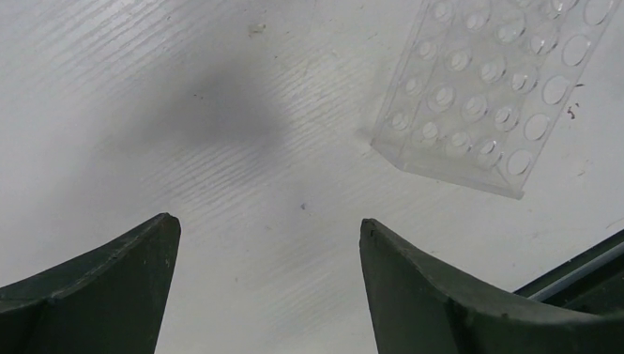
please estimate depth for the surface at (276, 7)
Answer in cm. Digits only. 18.9
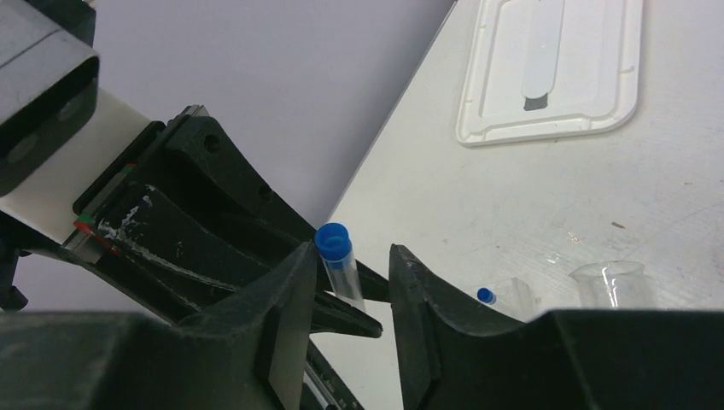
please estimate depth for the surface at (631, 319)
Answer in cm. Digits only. 3.3
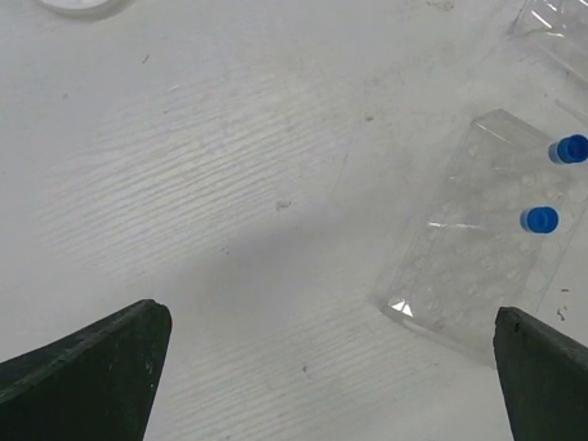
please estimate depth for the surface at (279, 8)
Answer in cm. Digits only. 32.5
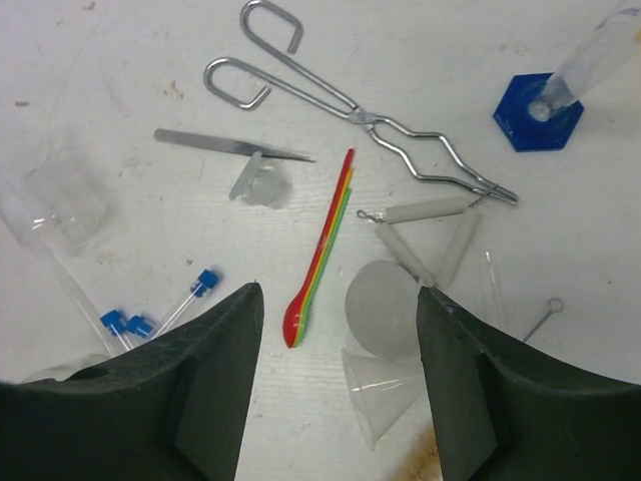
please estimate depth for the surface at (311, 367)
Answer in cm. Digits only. 30.9
